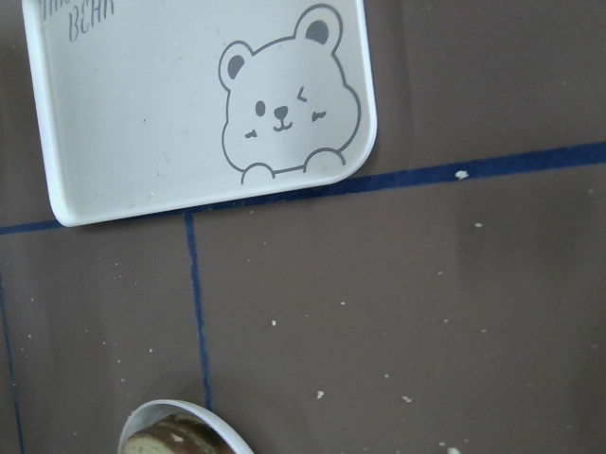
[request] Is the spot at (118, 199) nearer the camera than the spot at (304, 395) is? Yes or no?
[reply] No
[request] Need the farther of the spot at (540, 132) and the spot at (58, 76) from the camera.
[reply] The spot at (58, 76)
